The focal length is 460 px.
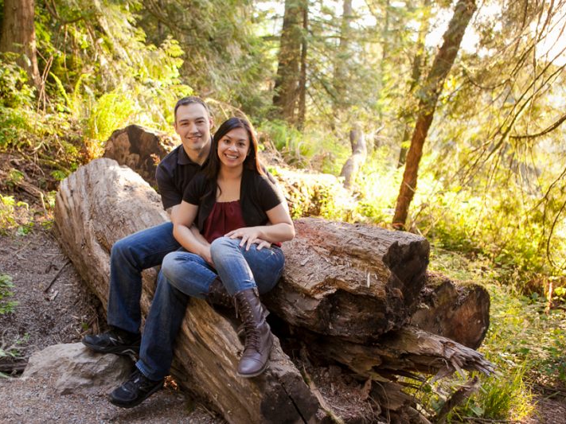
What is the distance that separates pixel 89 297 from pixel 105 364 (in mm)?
1268

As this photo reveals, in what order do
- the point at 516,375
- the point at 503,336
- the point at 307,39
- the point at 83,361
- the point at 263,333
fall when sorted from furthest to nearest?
the point at 307,39 > the point at 503,336 > the point at 516,375 > the point at 83,361 > the point at 263,333

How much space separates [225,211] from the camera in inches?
130

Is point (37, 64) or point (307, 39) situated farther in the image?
point (307, 39)

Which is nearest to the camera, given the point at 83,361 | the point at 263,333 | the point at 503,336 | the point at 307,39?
the point at 263,333

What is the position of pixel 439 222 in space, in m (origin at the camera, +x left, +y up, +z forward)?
(-2.85, -0.19, 8.41)

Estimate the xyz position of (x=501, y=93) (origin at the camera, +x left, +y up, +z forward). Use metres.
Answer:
(-2.56, 1.39, 5.45)

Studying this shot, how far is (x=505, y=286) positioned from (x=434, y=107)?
9.42ft

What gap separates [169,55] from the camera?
30.3 ft

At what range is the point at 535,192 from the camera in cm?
606

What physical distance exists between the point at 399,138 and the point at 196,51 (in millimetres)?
6092

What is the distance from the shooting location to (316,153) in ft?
36.5

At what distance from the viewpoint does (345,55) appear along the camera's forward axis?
45.4ft

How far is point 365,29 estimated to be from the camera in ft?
47.1

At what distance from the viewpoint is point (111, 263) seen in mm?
3369

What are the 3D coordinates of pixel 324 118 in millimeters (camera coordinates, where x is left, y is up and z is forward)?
(-1422, 3208, 15843)

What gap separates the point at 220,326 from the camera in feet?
9.54

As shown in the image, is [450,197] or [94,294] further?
[450,197]

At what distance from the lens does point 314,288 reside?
301 cm

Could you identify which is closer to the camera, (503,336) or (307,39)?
(503,336)

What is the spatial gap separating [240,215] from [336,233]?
2.48 feet

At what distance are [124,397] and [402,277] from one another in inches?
79.1

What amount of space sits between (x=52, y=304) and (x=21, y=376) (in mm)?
1130
